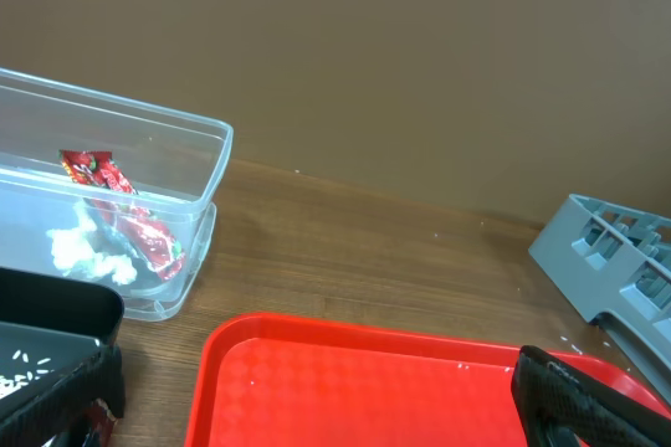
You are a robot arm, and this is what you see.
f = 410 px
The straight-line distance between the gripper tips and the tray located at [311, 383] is 21 cm.
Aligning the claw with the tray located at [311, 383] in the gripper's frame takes 1 cm left and 16 cm down.
